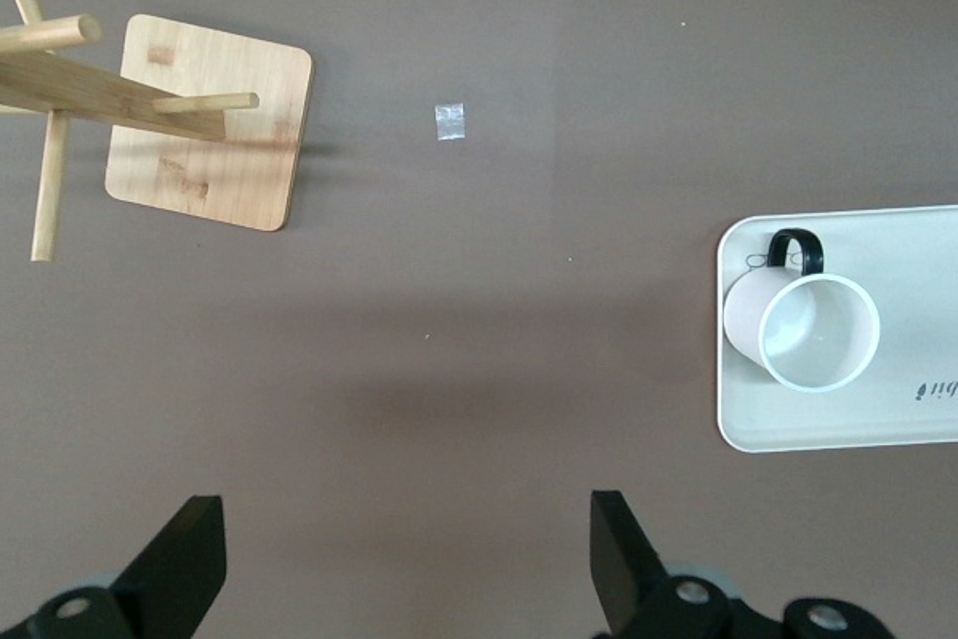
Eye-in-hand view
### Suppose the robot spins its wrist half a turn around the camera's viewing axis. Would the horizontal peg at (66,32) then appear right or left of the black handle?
right

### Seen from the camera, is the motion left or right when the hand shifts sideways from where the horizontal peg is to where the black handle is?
right

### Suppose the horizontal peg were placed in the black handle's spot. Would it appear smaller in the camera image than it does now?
yes

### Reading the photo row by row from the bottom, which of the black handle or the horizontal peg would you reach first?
the black handle

